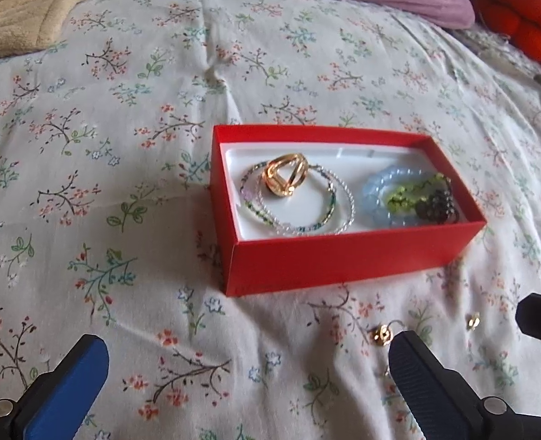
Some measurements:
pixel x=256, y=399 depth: 16.6 cm
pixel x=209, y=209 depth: 23.2 cm
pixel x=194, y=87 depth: 31.4 cm
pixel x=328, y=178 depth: 22.5 cm
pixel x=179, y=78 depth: 32.7 cm
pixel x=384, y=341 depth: 20.0 cm
